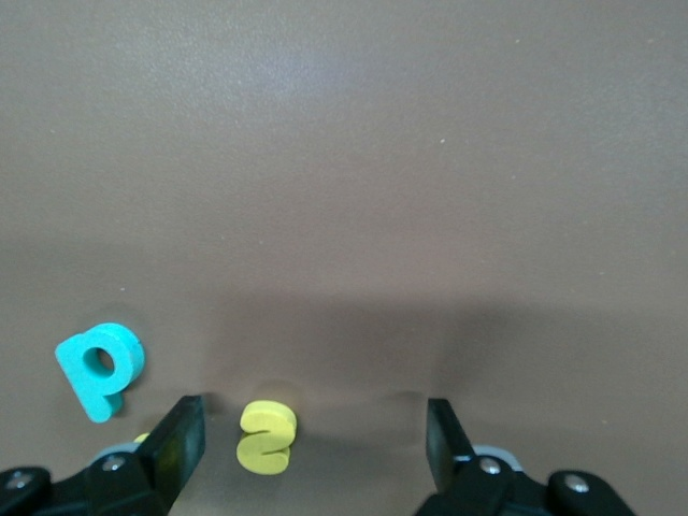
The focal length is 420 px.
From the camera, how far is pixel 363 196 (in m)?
0.143

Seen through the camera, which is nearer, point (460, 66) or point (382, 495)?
point (460, 66)

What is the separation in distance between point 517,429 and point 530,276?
58 millimetres

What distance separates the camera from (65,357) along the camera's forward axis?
14.1 cm

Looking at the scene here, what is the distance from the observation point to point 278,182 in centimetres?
14.2

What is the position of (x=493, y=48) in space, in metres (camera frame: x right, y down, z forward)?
(0.049, -0.070, 0.137)

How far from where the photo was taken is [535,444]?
0.156m

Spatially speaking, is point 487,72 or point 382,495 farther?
point 382,495

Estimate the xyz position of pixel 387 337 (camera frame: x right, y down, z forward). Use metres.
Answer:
(0.015, 0.028, 0.150)

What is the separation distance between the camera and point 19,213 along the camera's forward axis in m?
0.143

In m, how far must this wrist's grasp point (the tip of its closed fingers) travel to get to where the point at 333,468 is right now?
0.021

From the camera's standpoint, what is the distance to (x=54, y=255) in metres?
0.145

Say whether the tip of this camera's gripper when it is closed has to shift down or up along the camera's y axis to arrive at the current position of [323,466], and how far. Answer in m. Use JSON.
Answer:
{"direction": "down", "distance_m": 0.018}

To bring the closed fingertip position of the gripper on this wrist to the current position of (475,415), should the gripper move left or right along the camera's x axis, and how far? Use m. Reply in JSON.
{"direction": "right", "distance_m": 0.059}

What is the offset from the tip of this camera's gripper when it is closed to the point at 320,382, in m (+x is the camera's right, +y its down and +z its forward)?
(0.001, -0.015, -0.012)

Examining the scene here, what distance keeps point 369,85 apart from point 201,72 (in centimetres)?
5.6

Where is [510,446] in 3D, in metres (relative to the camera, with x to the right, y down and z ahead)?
(0.062, 0.071, 0.156)

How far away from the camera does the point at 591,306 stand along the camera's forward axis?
5.84 inches

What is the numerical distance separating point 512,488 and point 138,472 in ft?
0.300

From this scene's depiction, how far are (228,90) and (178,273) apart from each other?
2.55 inches

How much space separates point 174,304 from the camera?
148mm

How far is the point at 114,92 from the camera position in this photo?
138mm

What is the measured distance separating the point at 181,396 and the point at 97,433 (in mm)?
36

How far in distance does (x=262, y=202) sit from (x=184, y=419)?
0.075 m
